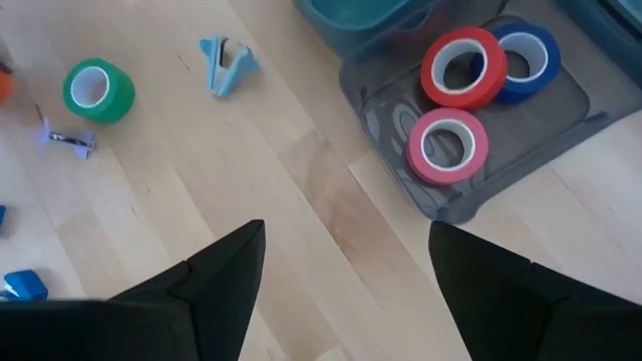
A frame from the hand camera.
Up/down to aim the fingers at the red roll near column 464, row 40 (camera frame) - up
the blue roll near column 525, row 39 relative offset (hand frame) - right by 158 millimeters / up by 70 millimeters / forward by 196 millimeters
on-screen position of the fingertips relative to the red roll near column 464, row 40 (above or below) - below
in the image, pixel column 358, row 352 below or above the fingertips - below
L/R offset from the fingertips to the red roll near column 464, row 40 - right by 104 millimeters
